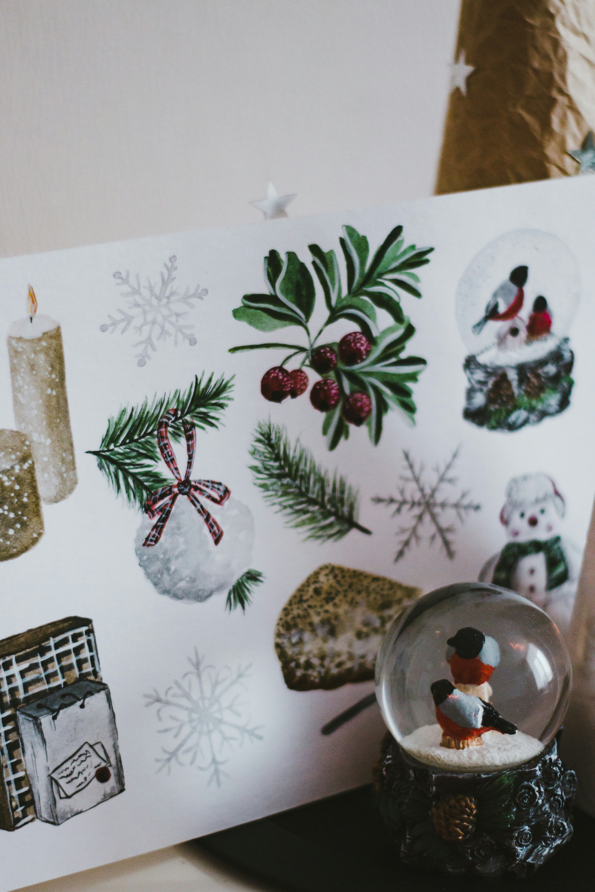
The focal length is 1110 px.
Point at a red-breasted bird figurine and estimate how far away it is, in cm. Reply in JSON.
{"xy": [465, 716], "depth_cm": 32.3}
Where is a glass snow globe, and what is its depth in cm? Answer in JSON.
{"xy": [475, 732], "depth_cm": 32.8}
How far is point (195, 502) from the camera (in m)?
0.348
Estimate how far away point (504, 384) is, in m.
0.377
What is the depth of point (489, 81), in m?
0.372
